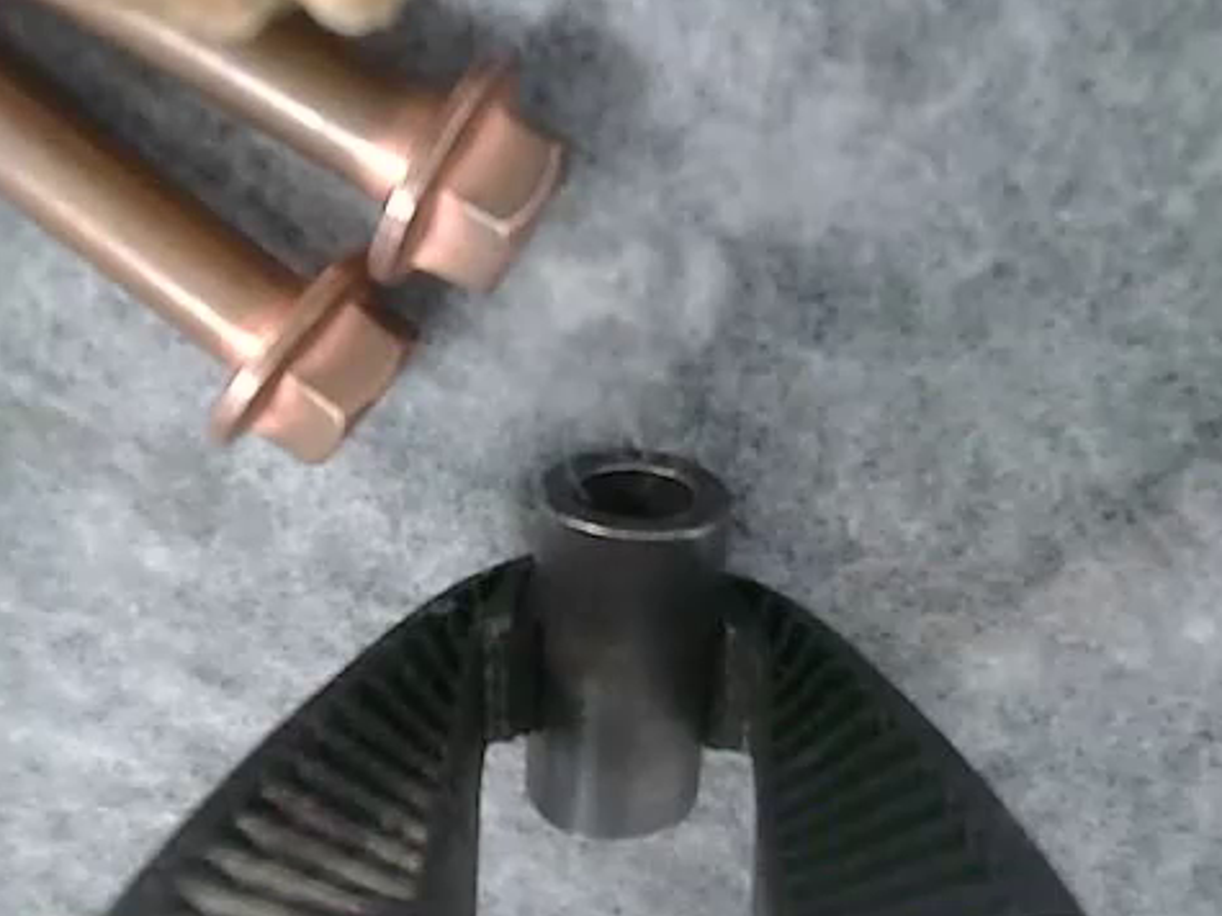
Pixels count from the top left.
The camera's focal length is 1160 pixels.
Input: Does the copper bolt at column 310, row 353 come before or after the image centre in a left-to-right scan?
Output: before
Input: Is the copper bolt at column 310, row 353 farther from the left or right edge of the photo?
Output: right
